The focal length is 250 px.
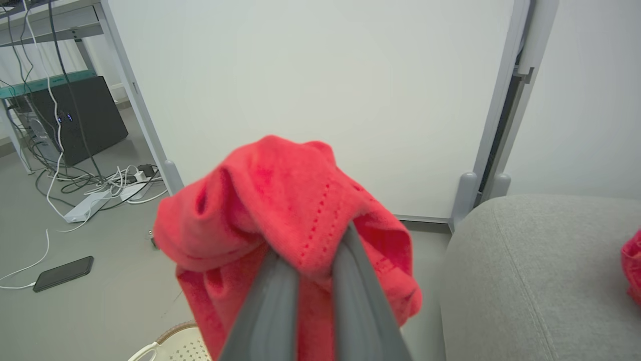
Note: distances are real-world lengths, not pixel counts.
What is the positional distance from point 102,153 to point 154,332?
65.98 inches

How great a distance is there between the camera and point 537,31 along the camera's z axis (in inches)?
18.01

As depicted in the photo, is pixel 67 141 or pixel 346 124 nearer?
pixel 346 124

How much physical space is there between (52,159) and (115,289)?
1.309 metres

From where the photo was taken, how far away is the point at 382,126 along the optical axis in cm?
63.0

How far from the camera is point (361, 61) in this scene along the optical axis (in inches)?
22.10

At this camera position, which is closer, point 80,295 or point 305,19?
point 305,19

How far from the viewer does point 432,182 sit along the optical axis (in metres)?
0.683

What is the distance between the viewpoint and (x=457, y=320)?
1.169 ft

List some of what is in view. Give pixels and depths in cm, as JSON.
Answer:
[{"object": "phone", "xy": [62, 273], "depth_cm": 74.8}]

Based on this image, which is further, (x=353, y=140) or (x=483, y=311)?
(x=353, y=140)

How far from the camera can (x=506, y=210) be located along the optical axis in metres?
0.366

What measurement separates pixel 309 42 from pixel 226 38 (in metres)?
0.215

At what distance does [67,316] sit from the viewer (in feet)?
2.054

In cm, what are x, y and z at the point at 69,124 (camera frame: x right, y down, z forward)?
(-152.2, -33.3, 142.3)

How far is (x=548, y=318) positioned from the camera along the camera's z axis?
0.737 feet

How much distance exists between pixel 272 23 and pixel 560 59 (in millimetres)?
620

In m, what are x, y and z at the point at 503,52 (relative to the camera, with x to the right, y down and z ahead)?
(0.386, -0.263, 0.491)
